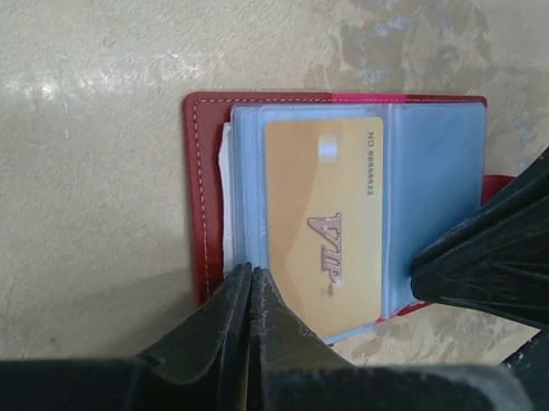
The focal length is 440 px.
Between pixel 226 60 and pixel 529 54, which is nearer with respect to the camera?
pixel 226 60

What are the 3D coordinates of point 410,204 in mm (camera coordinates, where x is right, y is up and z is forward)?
(59, 0, 189)

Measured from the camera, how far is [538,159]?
177 millimetres

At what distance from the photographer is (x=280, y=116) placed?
14.8 cm

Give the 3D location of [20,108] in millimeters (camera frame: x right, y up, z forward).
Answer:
(-68, 26, 115)

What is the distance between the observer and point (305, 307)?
0.537ft

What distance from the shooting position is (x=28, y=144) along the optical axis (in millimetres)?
118

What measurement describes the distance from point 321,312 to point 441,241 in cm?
6.6

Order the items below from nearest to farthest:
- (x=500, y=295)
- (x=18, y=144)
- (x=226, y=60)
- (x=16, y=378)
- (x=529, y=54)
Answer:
1. (x=16, y=378)
2. (x=18, y=144)
3. (x=226, y=60)
4. (x=500, y=295)
5. (x=529, y=54)

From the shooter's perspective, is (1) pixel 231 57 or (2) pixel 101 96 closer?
(2) pixel 101 96

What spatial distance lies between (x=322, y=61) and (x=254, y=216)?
0.067 meters

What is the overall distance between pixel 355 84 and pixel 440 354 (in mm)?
156

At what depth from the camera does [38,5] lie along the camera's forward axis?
114mm

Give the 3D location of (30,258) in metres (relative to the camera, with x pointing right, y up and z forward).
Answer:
(-0.069, -0.015, 0.122)

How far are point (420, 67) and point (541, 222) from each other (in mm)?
86

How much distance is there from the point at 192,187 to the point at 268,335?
2.71 inches

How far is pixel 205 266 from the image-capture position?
5.85 inches

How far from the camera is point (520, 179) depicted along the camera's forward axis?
0.585ft

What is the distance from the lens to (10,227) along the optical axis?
4.65 inches

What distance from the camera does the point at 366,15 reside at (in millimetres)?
176

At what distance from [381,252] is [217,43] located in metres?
0.104

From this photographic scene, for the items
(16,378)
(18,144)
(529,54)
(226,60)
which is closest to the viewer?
(16,378)

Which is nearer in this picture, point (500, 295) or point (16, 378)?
point (16, 378)
